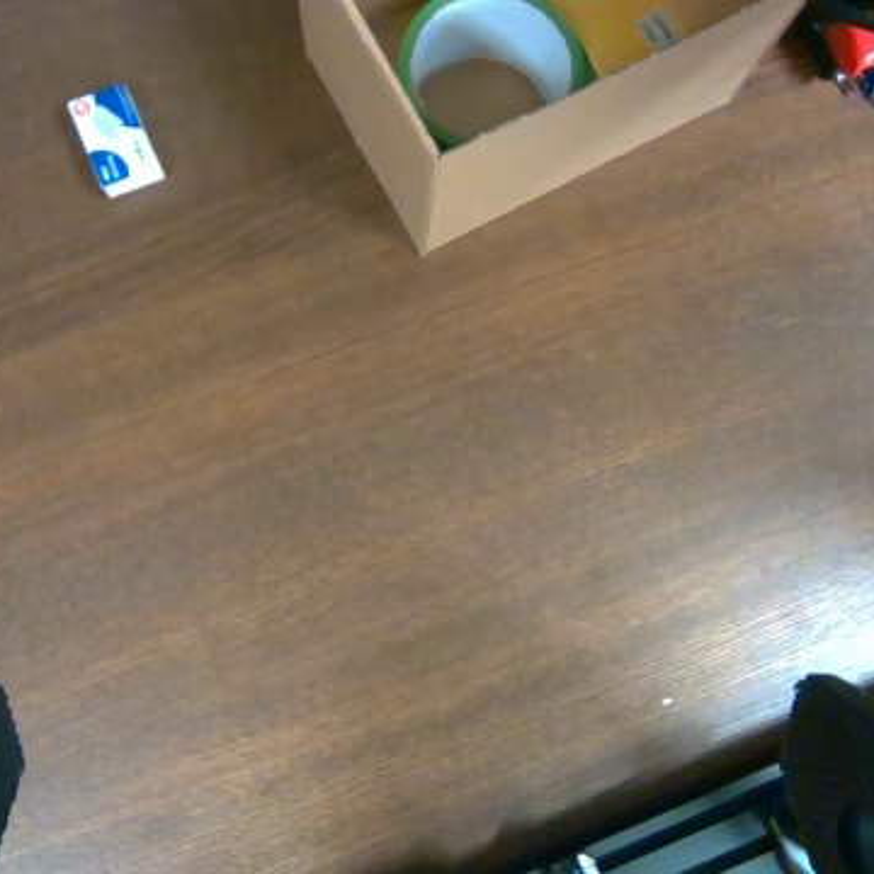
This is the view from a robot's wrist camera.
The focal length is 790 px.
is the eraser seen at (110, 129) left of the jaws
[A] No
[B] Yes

[B]

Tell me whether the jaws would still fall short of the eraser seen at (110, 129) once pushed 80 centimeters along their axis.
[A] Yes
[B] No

[B]

